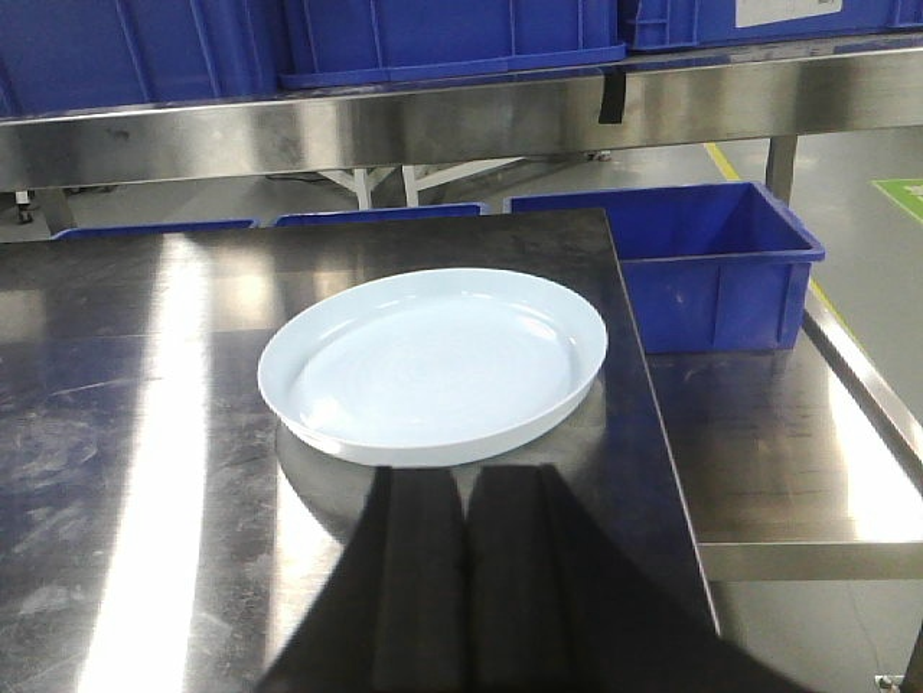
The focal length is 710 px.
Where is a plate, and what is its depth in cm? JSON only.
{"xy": [430, 367], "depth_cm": 39.6}
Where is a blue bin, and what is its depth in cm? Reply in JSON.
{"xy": [716, 259], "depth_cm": 108.8}
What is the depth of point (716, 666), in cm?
6.8
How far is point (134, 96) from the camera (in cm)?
61.0
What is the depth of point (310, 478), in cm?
32.1
